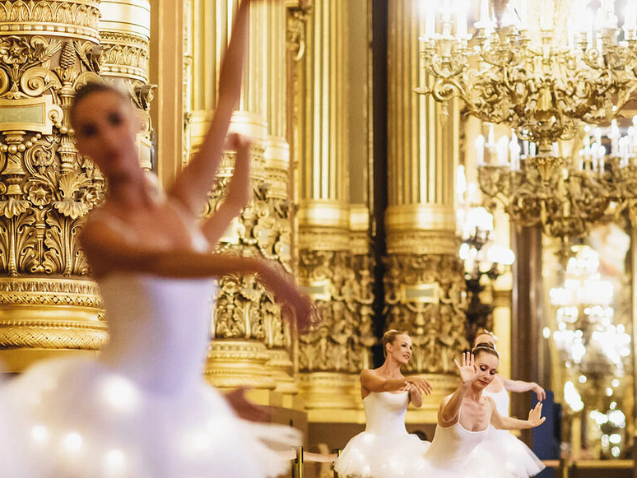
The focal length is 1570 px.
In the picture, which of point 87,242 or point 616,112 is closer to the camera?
point 87,242

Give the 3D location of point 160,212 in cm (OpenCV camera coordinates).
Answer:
(-42, -7, 420)

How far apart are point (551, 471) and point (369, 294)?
322 inches

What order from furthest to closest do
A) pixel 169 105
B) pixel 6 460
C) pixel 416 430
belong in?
pixel 416 430
pixel 169 105
pixel 6 460

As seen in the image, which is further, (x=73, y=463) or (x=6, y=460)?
(x=73, y=463)

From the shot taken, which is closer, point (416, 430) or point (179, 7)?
point (179, 7)

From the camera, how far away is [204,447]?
12.9ft

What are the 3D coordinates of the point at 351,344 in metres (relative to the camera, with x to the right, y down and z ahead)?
(0.44, 1.38, 20.60)

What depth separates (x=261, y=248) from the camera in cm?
1442

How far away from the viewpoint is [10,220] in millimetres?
8485

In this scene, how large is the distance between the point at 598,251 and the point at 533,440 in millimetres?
3780

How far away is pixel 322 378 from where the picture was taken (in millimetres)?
20165

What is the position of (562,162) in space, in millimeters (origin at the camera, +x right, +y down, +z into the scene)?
(2823, -885, 18268)

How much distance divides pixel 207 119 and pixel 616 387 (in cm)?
1513

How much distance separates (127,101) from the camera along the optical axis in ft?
13.8

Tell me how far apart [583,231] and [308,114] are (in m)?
3.91

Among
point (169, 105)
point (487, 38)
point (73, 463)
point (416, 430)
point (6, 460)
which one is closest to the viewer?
point (6, 460)

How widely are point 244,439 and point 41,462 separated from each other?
0.67 m

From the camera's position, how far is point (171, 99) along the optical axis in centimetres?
1270

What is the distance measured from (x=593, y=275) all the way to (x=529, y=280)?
3.88ft

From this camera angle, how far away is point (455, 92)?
15.6 metres

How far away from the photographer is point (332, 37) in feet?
69.1

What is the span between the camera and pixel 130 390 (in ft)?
12.8
